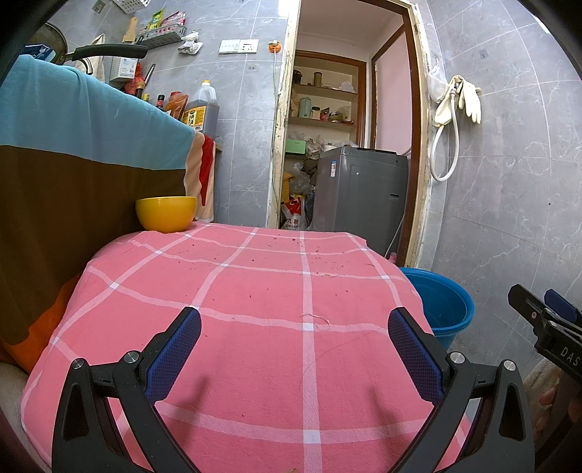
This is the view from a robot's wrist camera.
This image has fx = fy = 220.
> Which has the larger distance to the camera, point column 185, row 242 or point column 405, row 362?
point column 185, row 242
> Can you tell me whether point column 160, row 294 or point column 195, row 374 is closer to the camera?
point column 195, row 374
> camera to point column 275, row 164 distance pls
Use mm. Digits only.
833
